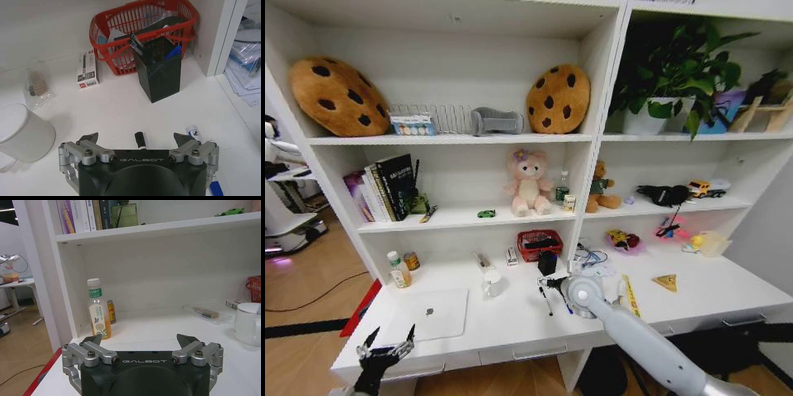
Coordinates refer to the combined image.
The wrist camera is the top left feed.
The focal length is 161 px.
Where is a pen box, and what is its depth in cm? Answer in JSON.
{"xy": [86, 69], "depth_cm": 45.7}
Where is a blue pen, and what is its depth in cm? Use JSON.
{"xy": [215, 189], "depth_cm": 23.2}
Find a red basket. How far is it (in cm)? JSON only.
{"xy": [142, 28], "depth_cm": 47.7}
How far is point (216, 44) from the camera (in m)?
0.312
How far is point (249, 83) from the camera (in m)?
0.329
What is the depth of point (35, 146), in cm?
31.2
